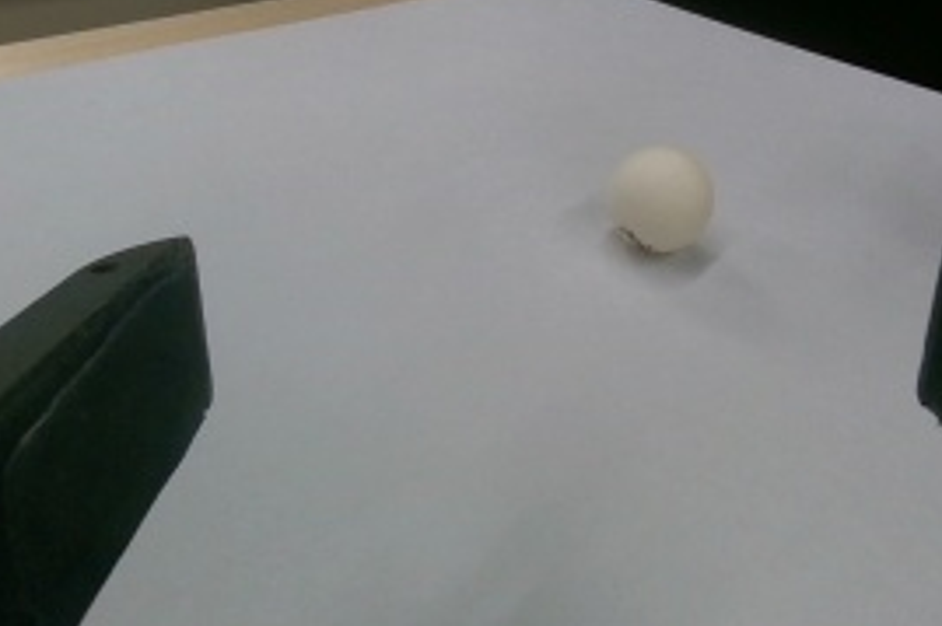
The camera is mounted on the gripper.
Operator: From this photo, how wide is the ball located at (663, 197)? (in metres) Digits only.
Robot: 0.04
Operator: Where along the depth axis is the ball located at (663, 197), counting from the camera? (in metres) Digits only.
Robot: 0.27
